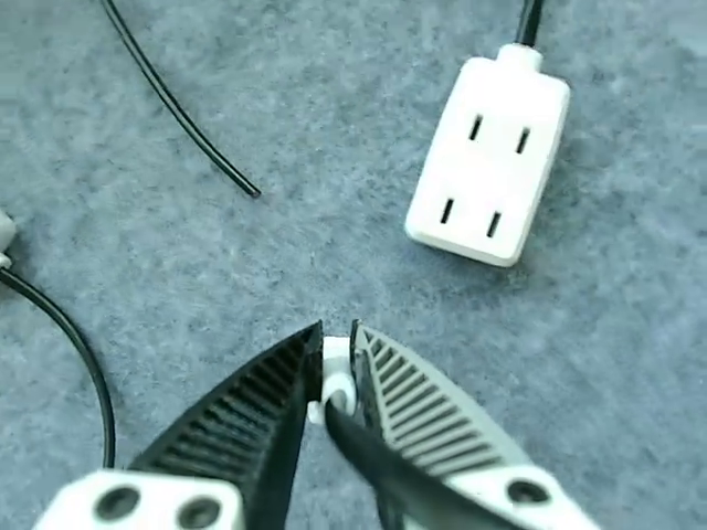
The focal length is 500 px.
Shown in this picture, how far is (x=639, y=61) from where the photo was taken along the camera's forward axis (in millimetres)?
132

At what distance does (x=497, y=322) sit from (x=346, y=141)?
0.231ft

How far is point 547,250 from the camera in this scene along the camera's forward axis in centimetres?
14.0

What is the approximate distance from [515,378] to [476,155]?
0.213 feet

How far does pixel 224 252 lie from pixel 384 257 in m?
0.053

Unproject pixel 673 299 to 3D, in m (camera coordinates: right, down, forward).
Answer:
(0.085, 0.009, 0.133)

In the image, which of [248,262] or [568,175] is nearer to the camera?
[568,175]

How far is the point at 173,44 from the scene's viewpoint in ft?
0.542

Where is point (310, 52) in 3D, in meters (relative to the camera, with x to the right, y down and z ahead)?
(-0.013, -0.066, 0.154)

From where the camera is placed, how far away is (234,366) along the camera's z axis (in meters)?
0.165

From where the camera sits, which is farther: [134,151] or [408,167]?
[134,151]

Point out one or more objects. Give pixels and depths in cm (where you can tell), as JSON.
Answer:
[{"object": "small white plug", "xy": [334, 387]}, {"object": "white outlet block", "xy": [486, 160], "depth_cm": 12.4}]

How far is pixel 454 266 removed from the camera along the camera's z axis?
0.480 feet

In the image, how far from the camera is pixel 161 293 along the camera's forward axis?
17.0 centimetres

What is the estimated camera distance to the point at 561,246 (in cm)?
13.9

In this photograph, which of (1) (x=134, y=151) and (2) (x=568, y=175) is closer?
(2) (x=568, y=175)

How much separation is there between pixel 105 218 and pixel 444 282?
0.119 m

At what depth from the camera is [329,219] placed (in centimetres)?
15.5
